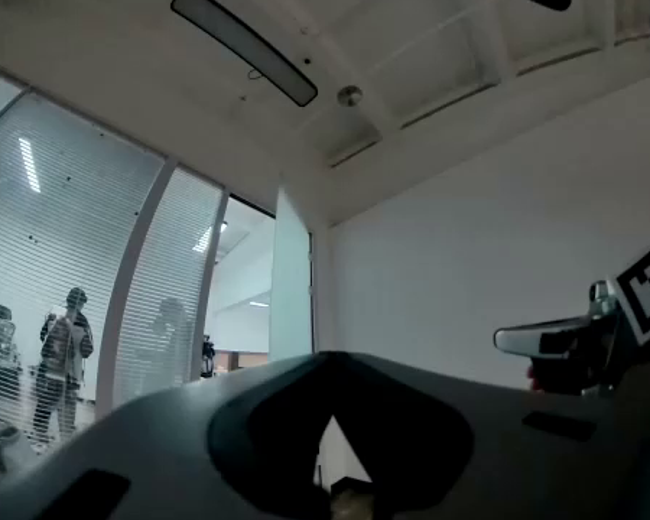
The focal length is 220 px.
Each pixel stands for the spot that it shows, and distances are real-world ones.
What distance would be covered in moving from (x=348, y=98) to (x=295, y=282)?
143.9cm

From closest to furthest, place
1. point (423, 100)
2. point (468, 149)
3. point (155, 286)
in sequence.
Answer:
point (155, 286), point (468, 149), point (423, 100)

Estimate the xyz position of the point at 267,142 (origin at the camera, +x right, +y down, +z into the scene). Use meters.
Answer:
(-0.602, -1.212, 2.038)

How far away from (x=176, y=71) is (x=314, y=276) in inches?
89.81

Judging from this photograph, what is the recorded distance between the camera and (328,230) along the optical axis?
2364 millimetres

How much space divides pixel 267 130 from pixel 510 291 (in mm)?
2604

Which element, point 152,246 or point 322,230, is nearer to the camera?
point 152,246

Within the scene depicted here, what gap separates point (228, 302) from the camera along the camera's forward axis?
1.366m

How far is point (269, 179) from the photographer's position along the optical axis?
1893 mm

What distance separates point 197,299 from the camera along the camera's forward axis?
3.796ft

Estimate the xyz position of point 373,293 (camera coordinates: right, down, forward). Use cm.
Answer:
(40.3, 28.8, 178.6)

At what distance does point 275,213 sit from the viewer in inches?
70.95

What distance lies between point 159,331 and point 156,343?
60 mm

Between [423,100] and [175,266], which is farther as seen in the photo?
[423,100]

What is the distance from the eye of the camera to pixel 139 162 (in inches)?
41.02

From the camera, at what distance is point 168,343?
96.7cm

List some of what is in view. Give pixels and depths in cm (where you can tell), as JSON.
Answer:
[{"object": "slatted glass wall", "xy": [49, 267]}, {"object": "glass door", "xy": [291, 288]}, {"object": "white wall", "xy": [481, 239], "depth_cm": 130.7}]

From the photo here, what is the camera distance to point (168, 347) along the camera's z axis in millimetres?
960
